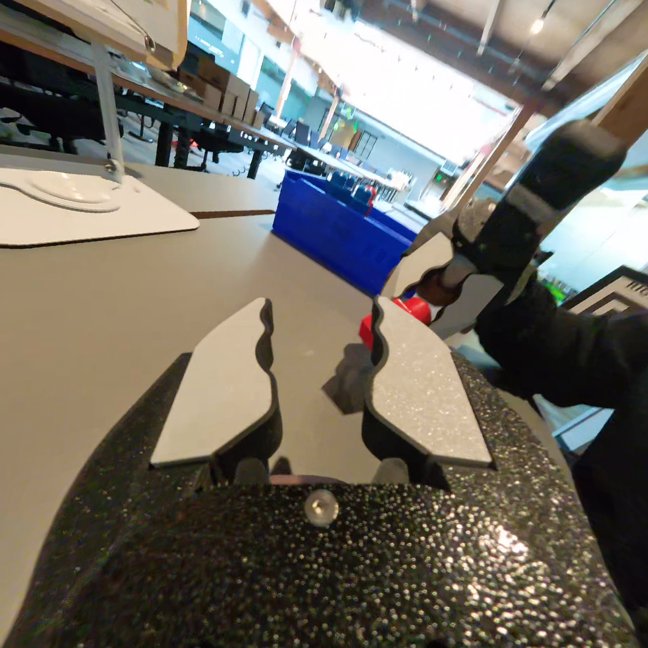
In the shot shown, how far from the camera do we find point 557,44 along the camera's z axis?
380.0 cm

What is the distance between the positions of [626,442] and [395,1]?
678.5 cm

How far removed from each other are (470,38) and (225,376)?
22.028 ft

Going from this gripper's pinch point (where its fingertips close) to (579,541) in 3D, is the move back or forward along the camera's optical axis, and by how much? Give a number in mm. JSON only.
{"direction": "back", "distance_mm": 94}

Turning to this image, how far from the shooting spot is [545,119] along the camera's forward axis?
4.683 m

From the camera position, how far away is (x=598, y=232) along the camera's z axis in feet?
11.202

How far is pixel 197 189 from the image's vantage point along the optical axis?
0.494 m

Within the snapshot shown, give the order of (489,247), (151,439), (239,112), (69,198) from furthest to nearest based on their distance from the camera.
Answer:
1. (239,112)
2. (69,198)
3. (489,247)
4. (151,439)

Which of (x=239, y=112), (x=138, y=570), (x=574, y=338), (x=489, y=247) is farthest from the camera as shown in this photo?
(x=239, y=112)

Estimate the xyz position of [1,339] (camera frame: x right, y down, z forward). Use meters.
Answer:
(-0.186, 0.009, 0.157)

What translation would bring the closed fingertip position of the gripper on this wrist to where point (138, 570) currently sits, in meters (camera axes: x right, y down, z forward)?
(-0.029, 0.048, -0.102)

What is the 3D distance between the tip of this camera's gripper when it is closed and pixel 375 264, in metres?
0.332

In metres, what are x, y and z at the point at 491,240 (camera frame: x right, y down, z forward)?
(0.146, -0.073, 0.237)

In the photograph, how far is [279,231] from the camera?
501 mm

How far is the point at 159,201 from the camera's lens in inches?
14.78

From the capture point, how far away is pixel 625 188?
380.3cm

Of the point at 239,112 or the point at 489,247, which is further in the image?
the point at 239,112

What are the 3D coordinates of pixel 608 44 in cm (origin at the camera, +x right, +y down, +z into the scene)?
(346.9, -341.2, 332.1)

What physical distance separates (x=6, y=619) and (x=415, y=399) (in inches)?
6.07

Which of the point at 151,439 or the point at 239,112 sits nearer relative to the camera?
the point at 151,439

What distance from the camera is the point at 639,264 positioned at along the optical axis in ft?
8.975

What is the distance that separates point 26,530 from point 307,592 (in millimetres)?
140

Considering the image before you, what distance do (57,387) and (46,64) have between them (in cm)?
172.6

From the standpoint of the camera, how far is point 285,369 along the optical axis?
24.1cm

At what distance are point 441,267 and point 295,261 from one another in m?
0.253

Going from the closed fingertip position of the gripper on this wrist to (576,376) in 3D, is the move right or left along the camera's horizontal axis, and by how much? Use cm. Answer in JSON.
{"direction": "right", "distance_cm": 34.2}

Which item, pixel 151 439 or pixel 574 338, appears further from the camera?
pixel 574 338
